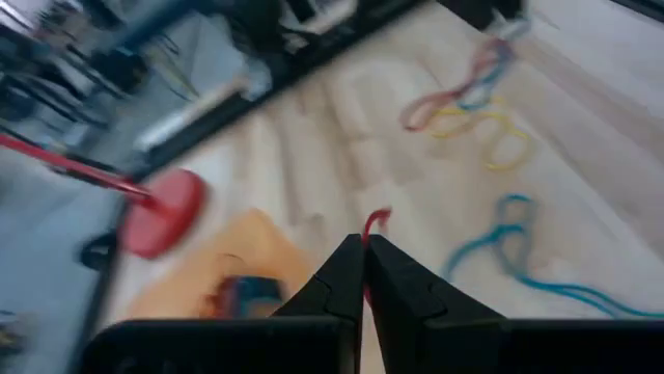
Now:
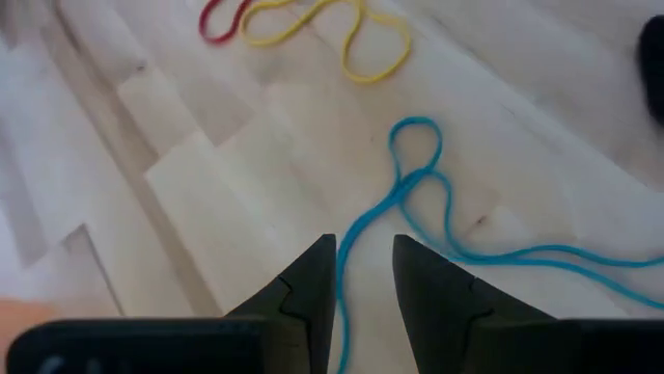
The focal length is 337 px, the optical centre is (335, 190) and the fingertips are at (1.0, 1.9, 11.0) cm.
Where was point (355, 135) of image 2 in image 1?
[478, 198]
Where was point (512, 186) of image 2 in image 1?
[570, 248]
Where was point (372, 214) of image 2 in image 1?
[475, 243]
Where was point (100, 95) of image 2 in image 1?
[339, 148]
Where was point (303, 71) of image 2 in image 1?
[458, 155]
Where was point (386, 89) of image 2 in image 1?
[506, 175]
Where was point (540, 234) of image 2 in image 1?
[579, 279]
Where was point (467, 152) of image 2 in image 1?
[547, 222]
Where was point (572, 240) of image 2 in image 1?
[602, 289]
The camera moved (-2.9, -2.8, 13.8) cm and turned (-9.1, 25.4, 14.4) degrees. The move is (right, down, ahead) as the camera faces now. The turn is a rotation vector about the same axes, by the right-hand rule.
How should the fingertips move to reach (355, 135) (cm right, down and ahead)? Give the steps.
Same point in image 1: (478, 198)
Lens distortion: small
Without the rotation = (478, 198) rotated by (9.1, -25.4, -14.4) degrees = (314, 130)
Disparity in x = 314 - 355 = -41 px
Pixels from centre = 314 - 335 = -21 px
Depth = (focal length * move right - pixels from centre * move ahead) / disparity = (337 * (-2.9) - (-21) * 13.8) / (-41) = (-977.3 - (-289.8)) / (-41) = -687.5 / (-41) = 16.8 cm
Right of the camera = (x - centre x) * depth / focal length = (355 - 335) * 16.8 / 337 = 1.0 cm
Down from the camera = (y - centre y) * depth / focal length = (135 - 190) * 16.8 / 337 = -2.7 cm
Offset = (right, down, depth) - fingertips = (1.0, -2.7, 16.8) - (1.0, 1.9, 11.0) = (0.0, -4.6, 5.8) cm
Between the fingers? no
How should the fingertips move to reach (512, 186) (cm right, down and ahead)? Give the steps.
Same point in image 1: (570, 248)
Lens distortion: small
Without the rotation = (570, 248) rotated by (9.1, -25.4, -14.4) degrees = (391, 156)
Disparity in x = 391 - 512 = -121 px
Pixels from centre = 391 - 335 = 56 px
Depth = (focal length * move right - pixels from centre * move ahead) / disparity = (337 * (-2.9) - 56 * 13.8) / (-121) = (-977.3 - 772.8) / (-121) = -1750.1 / (-121) = 14.5 cm
Right of the camera = (x - centre x) * depth / focal length = (512 - 335) * 14.5 / 337 = 7.6 cm
Down from the camera = (y - centre y) * depth / focal length = (186 - 190) * 14.5 / 337 = -0.2 cm
Offset = (right, down, depth) - fingertips = (7.6, -0.2, 14.5) - (1.0, 1.9, 11.0) = (6.6, -2.1, 3.5) cm
Between the fingers? no
